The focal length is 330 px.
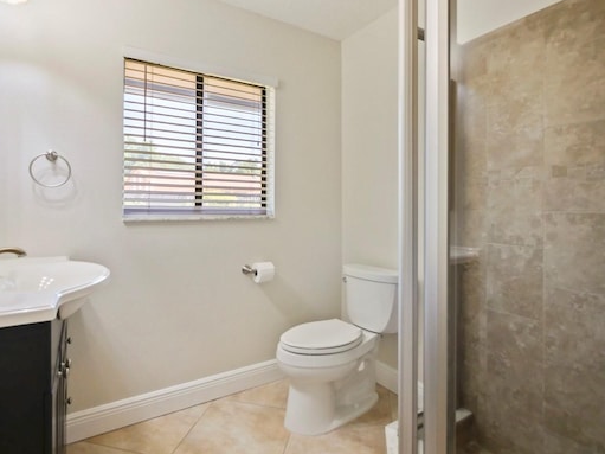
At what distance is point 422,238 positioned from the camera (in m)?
0.80

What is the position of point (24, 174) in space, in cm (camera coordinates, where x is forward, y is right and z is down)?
(140, -124, -23)

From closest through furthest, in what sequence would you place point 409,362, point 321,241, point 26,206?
point 409,362 → point 26,206 → point 321,241

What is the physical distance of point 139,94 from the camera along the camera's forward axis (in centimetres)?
168

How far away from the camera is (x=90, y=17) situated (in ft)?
4.94

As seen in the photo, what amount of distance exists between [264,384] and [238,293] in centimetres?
61

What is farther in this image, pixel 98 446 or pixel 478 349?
pixel 98 446

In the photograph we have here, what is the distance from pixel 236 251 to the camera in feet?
6.58

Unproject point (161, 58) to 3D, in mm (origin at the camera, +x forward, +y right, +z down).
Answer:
(1684, -754, -898)

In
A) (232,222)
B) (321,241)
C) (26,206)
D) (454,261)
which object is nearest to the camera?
(454,261)

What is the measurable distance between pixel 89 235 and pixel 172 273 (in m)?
0.45

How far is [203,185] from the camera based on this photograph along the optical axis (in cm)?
190

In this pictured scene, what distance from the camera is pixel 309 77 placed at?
2.22m

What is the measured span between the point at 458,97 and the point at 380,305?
4.54 feet

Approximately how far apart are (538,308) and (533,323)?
0.10ft

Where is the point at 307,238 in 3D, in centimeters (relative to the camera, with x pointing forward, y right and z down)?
(228, 2, 7)

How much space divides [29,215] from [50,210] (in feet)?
0.27

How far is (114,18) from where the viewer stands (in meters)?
1.56

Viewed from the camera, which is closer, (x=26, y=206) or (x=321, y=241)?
(x=26, y=206)

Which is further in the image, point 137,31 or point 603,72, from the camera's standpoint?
point 137,31

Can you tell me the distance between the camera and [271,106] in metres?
2.10

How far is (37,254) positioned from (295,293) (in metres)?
1.43

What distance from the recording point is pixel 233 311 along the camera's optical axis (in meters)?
2.02
